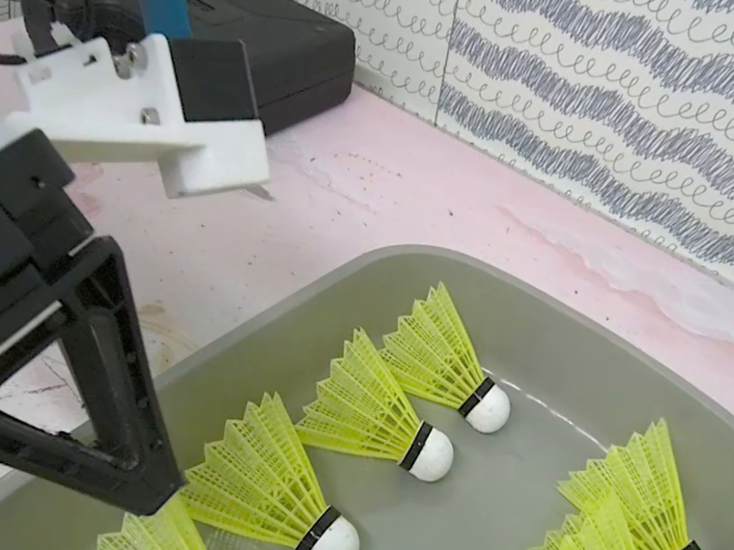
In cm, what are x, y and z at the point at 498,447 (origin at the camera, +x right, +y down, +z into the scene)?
(7.6, 9.2, 35.5)

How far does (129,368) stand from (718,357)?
40.6 cm

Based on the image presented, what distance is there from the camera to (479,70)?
2.090ft

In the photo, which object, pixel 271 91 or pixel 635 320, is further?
pixel 271 91

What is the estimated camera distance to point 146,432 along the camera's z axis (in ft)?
0.67

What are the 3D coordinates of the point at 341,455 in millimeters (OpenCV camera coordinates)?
(-13, 91, 341)

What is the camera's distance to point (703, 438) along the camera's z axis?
1.032 ft

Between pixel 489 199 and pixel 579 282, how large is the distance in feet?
0.37

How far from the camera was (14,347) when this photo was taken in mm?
178

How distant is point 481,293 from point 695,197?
0.901ft

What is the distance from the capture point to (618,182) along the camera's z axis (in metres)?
0.58

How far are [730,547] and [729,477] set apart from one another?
0.106 ft

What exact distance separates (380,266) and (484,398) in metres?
0.09

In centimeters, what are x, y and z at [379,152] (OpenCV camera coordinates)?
(1.3, -9.8, 60.0)

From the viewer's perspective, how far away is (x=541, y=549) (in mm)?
305

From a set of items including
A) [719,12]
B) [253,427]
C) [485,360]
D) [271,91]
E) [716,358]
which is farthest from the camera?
[271,91]

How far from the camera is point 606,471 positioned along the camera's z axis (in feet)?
0.96

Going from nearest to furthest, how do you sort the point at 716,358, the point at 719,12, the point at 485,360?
1. the point at 485,360
2. the point at 716,358
3. the point at 719,12

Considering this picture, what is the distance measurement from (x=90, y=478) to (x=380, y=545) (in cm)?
15.4

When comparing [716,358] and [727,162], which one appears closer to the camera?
[716,358]

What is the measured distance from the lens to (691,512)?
31.9 centimetres

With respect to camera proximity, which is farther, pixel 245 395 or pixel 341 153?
pixel 341 153

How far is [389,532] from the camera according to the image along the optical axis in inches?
12.14
